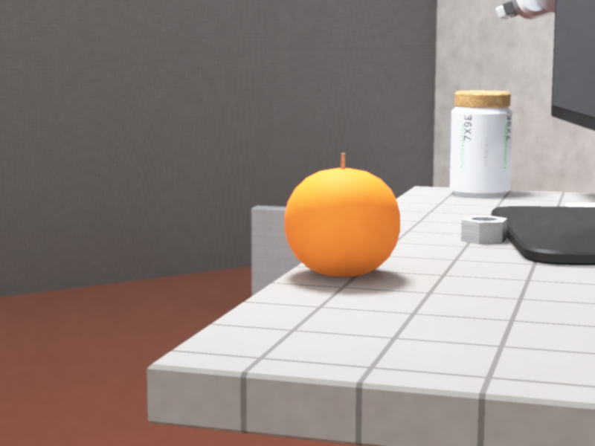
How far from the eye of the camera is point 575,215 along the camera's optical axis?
0.91 metres

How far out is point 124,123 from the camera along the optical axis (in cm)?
419.6

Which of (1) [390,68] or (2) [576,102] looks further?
(1) [390,68]

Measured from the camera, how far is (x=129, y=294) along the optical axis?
13.340 feet

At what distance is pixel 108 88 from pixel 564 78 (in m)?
3.27

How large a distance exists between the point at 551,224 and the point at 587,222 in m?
0.03

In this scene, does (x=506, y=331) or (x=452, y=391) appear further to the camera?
(x=506, y=331)

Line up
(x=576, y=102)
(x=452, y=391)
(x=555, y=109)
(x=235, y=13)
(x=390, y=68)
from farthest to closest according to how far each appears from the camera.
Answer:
(x=390, y=68) > (x=235, y=13) > (x=555, y=109) > (x=576, y=102) > (x=452, y=391)

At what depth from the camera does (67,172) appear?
13.440 ft

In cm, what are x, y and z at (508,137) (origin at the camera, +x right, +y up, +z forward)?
(20.9, 8.5, 108.7)

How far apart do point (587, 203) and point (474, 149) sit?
0.12m

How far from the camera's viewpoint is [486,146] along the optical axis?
107.7 cm

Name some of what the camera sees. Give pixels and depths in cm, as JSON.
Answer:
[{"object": "jar", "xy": [481, 144], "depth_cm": 107.7}]

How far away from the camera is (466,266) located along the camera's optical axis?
75.3 cm

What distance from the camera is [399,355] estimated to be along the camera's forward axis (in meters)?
0.54

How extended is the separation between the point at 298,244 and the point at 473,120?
16.96 inches

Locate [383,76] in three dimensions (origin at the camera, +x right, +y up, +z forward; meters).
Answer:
(0.379, 0.645, 4.835)

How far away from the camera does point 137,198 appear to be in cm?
426.9
